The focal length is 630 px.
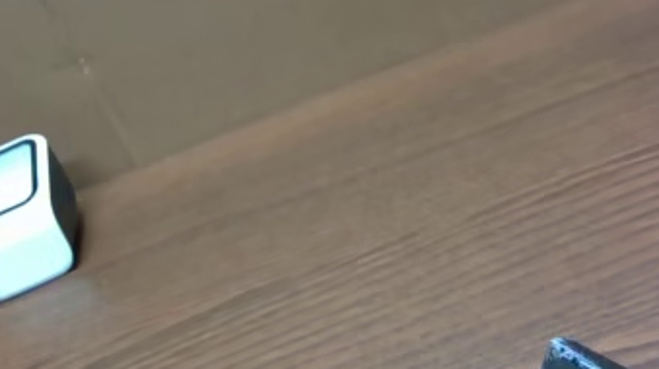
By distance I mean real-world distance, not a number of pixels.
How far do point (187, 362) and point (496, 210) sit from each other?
20.9 centimetres

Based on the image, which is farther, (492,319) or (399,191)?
(399,191)

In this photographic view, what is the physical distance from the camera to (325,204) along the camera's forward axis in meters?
0.471

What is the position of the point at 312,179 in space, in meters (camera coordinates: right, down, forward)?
(-0.015, -0.004, 0.506)

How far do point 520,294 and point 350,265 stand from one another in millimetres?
104

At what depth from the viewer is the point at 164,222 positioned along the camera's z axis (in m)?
0.531

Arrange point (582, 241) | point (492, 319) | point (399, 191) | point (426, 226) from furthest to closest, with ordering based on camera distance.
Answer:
point (399, 191), point (426, 226), point (582, 241), point (492, 319)

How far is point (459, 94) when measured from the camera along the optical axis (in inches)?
21.30

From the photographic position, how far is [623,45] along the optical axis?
20.47 inches

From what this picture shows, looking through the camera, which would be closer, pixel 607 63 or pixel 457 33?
pixel 607 63

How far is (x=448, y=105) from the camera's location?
0.533 metres

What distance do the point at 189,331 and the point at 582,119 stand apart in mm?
299

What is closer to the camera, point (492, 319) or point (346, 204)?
point (492, 319)

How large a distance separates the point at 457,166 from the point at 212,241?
0.614ft

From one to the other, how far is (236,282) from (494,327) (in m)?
0.172

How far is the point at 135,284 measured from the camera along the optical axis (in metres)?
0.465

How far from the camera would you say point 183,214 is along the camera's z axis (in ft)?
1.735

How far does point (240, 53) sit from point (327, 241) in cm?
25.3

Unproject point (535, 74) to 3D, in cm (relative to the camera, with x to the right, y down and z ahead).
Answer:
(16.1, -8.8, 52.7)

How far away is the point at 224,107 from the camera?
0.631 m

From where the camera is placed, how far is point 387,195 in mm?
459

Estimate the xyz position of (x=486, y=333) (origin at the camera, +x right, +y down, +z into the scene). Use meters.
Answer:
(0.076, 0.073, 0.333)

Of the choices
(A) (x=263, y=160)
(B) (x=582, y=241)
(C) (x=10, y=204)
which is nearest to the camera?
(B) (x=582, y=241)
